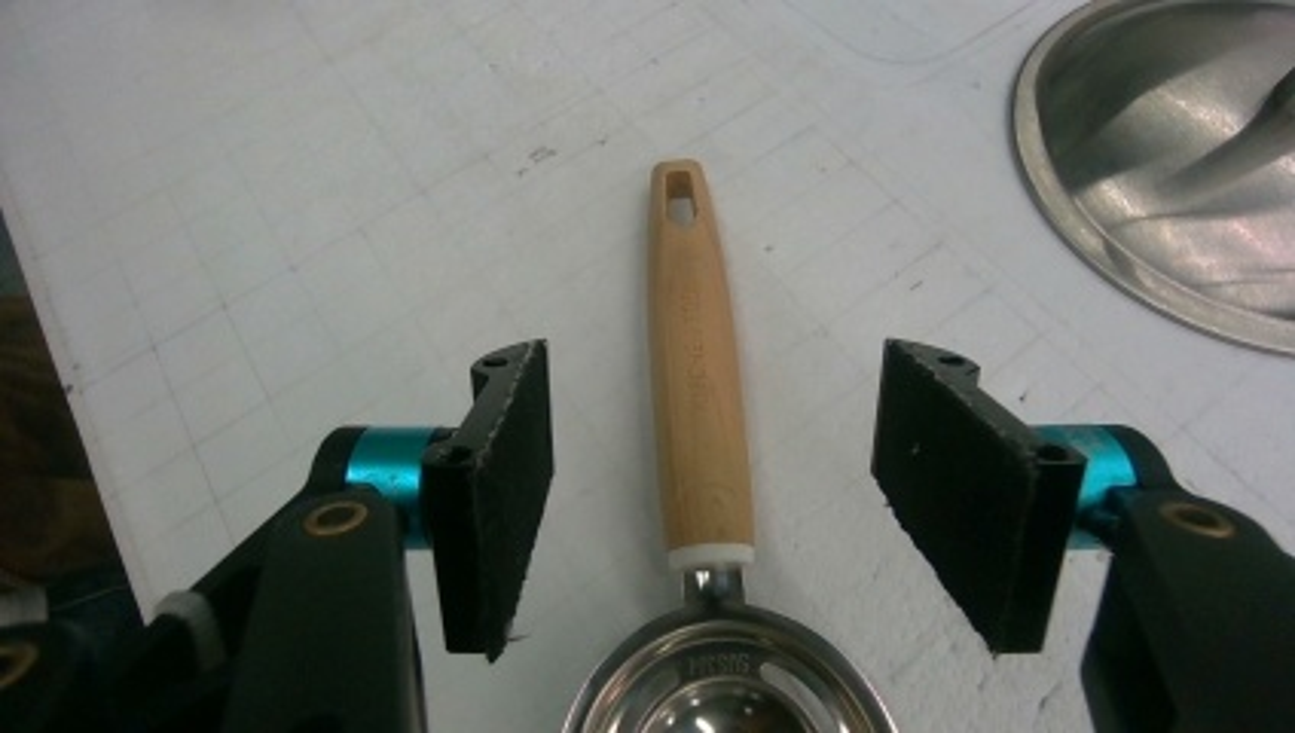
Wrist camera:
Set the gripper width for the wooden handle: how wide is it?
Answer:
Approx. 21 millimetres.
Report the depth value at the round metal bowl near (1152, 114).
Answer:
Approx. 208 millimetres.
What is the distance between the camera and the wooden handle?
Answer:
Approx. 158 millimetres.
